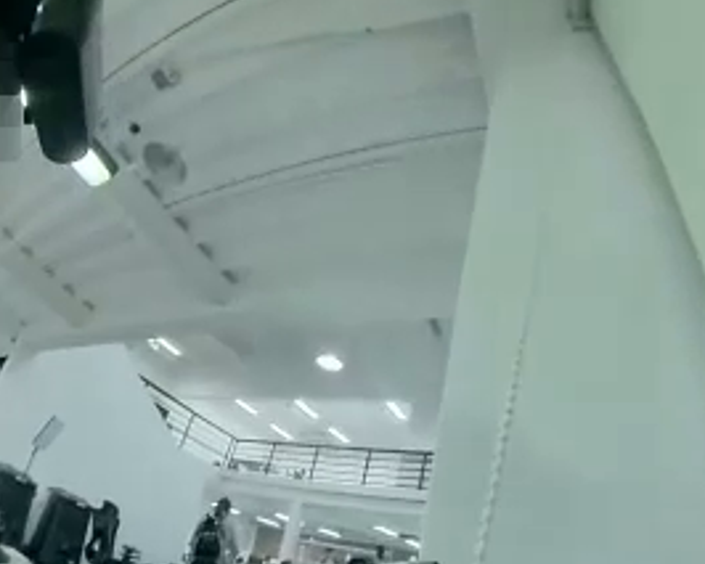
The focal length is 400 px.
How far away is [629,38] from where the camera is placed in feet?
1.377

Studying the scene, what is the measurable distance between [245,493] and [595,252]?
5657 mm

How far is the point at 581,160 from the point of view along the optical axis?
16.51 inches

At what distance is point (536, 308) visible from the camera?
0.306m

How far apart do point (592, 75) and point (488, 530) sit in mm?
689

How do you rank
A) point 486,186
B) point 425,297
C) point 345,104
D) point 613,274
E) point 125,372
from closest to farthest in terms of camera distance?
point 613,274, point 486,186, point 345,104, point 425,297, point 125,372

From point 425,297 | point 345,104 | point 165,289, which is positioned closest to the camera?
point 345,104

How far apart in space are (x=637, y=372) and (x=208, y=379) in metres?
5.087

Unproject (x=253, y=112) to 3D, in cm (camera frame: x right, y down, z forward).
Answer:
(-39.0, -64.1, 158.6)

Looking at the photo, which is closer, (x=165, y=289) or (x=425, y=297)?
(x=425, y=297)

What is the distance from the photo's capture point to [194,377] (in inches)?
191.49

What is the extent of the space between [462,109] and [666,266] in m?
1.188

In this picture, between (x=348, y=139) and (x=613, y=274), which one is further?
(x=348, y=139)

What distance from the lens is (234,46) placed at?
140.5 cm

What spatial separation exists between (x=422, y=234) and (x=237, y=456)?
458.3 centimetres

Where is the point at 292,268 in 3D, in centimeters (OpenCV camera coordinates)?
(-31.2, -7.1, 221.1)

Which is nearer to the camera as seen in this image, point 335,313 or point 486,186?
point 486,186

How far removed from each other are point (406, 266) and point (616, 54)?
147.6cm

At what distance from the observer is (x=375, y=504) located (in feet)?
14.482

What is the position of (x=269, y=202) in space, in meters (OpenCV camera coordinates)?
(-0.378, -0.359, 1.918)

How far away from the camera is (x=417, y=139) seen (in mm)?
1452

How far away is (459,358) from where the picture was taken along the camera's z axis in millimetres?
306

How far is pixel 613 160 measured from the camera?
39.8 cm
